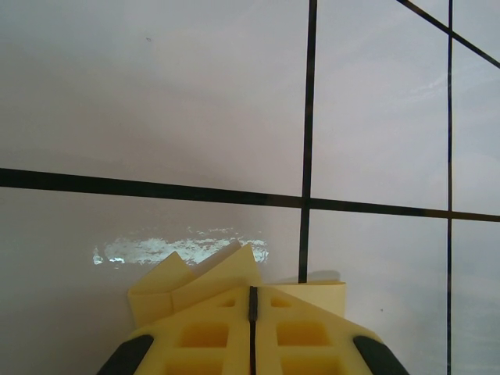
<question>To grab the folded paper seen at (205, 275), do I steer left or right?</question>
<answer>Pretty sure it's left.</answer>
